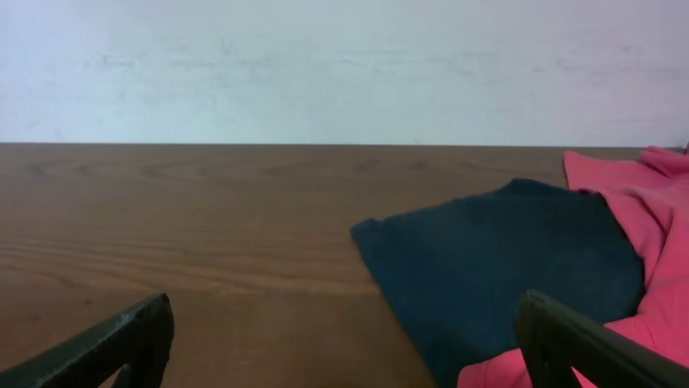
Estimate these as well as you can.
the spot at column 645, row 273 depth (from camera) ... 0.27 m
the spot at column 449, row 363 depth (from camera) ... 0.25 m
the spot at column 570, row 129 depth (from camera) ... 0.57 m
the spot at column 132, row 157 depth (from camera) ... 0.58 m
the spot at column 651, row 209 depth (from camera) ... 0.32 m
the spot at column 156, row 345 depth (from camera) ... 0.09 m
